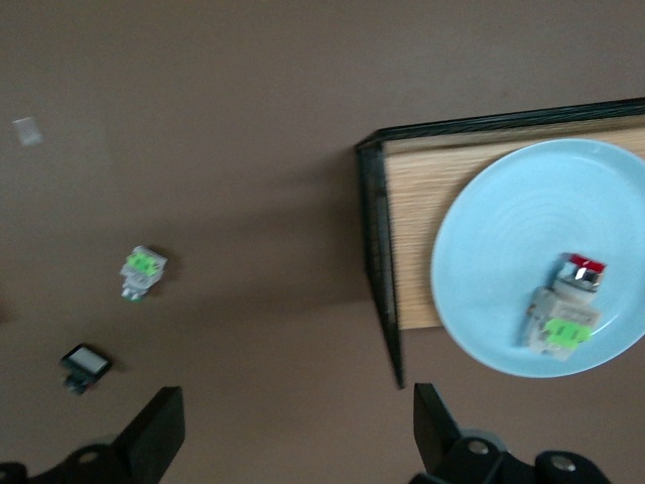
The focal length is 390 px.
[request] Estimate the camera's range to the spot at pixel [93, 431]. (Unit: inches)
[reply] 22 inches.
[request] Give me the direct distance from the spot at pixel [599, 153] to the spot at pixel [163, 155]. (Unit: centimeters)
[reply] 43 centimeters.
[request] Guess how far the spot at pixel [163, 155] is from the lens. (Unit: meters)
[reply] 0.46 meters.
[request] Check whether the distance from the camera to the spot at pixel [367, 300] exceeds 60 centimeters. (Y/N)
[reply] N.
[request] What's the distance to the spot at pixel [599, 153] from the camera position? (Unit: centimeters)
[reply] 27 centimeters.
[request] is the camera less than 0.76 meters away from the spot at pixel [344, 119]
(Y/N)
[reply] Y.
